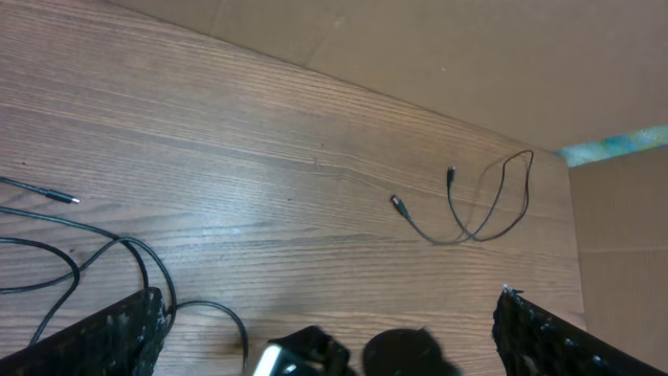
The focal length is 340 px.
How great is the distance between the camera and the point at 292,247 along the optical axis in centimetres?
48.9

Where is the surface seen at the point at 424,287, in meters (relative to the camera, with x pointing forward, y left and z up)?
(0.584, -0.156, -0.171)

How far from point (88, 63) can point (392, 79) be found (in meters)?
0.433

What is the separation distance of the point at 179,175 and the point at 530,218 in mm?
721

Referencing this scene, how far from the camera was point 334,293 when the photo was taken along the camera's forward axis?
0.505 metres

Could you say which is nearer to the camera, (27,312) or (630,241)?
(27,312)

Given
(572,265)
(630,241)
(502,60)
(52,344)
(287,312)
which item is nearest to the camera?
(52,344)

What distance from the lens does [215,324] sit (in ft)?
1.387

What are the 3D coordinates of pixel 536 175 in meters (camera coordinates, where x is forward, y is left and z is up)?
(0.800, -0.480, 0.030)

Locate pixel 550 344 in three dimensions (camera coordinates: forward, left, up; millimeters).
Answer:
(73, -47, -34)

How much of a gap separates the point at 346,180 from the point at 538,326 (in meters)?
0.478

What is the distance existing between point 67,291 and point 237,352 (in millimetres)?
201

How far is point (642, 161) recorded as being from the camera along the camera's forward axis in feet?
2.436

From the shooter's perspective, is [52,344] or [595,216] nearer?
[52,344]

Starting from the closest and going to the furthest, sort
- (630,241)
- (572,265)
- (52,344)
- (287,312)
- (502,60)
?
(52,344) → (287,312) → (502,60) → (630,241) → (572,265)

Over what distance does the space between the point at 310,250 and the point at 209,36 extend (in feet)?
1.131

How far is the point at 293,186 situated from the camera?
0.507 m

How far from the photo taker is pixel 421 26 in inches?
17.98

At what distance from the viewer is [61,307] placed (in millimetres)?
357

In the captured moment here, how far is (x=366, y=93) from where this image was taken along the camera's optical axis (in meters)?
0.607

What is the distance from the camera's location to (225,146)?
1.547ft

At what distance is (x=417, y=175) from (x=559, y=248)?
442 mm

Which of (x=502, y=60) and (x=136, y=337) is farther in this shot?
(x=502, y=60)
